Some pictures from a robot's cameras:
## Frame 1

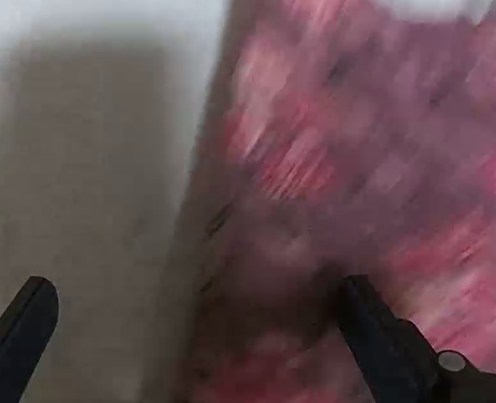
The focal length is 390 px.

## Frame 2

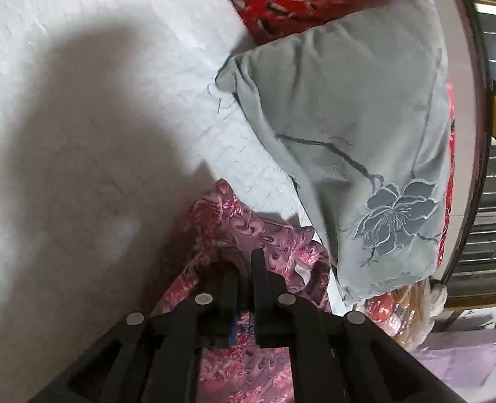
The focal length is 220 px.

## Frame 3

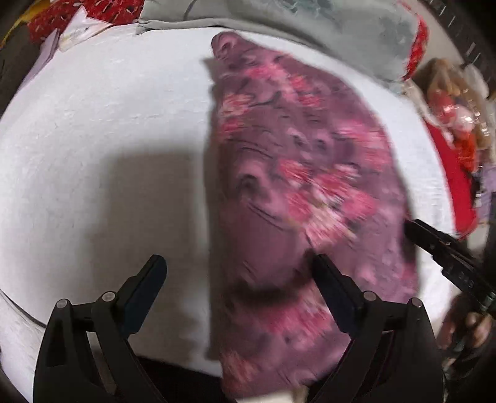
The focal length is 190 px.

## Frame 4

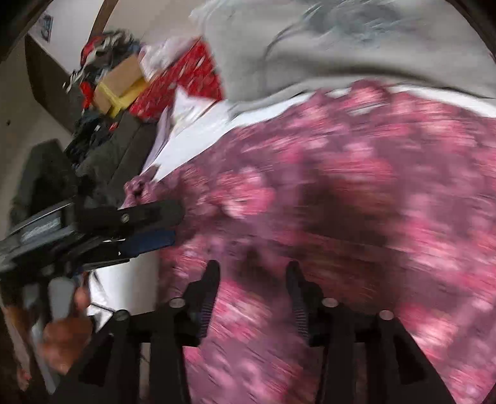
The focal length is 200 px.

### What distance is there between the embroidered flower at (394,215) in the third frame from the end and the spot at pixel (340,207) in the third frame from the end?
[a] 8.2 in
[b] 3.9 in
b

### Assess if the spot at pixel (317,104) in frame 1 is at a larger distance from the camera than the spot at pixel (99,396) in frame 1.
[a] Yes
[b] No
a

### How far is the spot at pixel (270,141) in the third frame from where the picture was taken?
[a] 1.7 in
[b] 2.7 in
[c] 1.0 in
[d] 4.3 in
d

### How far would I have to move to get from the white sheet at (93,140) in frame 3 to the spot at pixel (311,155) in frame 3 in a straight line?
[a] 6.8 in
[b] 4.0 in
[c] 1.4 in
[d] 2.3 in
a

